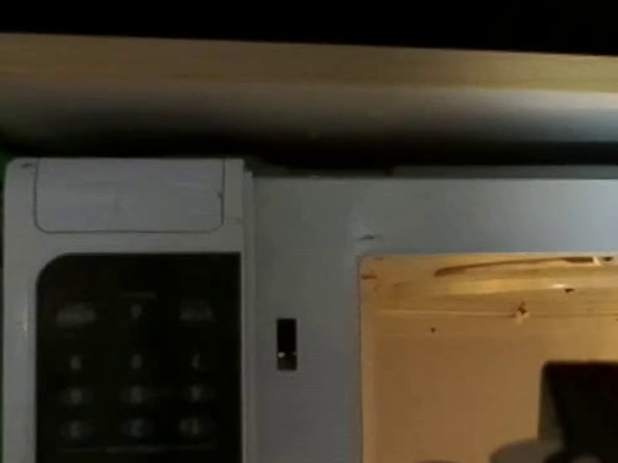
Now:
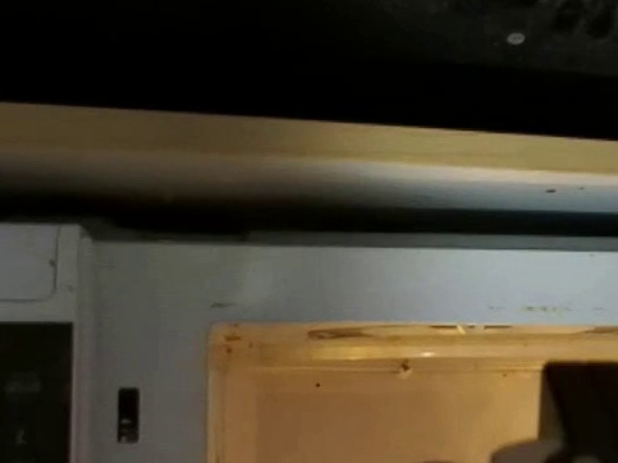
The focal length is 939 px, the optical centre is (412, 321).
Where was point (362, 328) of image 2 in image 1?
[502, 260]
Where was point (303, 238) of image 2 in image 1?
[448, 172]
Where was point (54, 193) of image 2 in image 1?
[212, 132]
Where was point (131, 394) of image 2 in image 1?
[289, 324]
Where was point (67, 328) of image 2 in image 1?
[235, 258]
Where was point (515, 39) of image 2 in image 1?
out of view
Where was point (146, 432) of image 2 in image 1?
[304, 361]
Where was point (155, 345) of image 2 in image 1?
[310, 277]
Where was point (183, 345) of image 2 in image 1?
[337, 277]
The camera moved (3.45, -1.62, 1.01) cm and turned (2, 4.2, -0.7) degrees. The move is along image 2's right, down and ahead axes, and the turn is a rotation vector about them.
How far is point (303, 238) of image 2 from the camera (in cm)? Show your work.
Same point in image 1: (448, 172)
Lens distortion: small
With the camera's turn undone = (448, 172) rotated by (-2, -4.2, 0.7) degrees = (381, 205)
Disparity in x = 381 - 303 = 78 px
Pixels from centre = 381 - 412 = -31 px
Depth = (focal length * move right - pixels from centre * move ahead) / disparity = (939 * 3.45 - (-31) * 1.01) / 78 = (3239.55 - (-31.31)) / 78 = 3270.86 / 78 = 41.9 cm
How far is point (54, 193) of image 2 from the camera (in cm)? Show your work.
Same point in image 1: (212, 132)
Lens distortion: small
With the camera's turn undone = (212, 132) rotated by (-2, -4.2, 0.7) degrees = (142, 160)
Disparity in x = 142 - 54 = 88 px
Pixels from centre = 142 - 412 = -270 px
Depth = (focal length * move right - pixels from centre * move ahead) / disparity = (939 * 3.45 - (-270) * 1.01) / 88 = (3239.55 - (-272.7)) / 88 = 3512.25 / 88 = 39.9 cm
